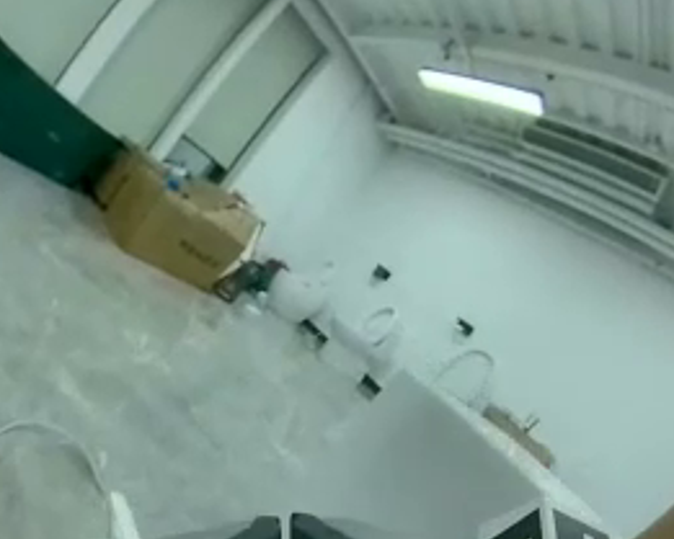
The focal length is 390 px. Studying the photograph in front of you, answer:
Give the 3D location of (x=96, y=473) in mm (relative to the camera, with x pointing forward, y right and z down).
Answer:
(614, -471, 401)

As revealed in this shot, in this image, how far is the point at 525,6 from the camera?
7.933 ft

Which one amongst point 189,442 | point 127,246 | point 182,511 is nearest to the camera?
point 182,511

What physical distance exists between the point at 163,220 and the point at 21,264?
1.142 metres

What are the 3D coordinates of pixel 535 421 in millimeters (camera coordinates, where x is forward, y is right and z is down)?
(2980, 1684, 1209)

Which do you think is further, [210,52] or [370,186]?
[370,186]

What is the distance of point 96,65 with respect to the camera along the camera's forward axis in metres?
2.657

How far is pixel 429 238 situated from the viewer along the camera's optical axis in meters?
4.226

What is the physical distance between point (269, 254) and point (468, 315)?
91.11 inches

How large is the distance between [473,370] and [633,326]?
1444mm

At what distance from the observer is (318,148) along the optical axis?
4369 mm

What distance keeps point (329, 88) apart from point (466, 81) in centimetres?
158.1

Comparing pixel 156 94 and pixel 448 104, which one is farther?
pixel 448 104

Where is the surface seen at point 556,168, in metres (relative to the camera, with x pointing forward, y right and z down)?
(3.284, 1.917, -0.903)

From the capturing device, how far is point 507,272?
369.3 centimetres

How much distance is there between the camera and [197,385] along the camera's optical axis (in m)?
1.309

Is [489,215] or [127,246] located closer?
[127,246]

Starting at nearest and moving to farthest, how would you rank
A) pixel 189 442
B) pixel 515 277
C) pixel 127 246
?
pixel 189 442 < pixel 127 246 < pixel 515 277

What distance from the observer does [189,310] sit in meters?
2.024

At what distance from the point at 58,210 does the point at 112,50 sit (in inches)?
65.45

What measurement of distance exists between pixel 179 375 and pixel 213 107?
10.027ft

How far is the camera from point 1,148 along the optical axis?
6.490 ft

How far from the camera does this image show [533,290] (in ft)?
11.537
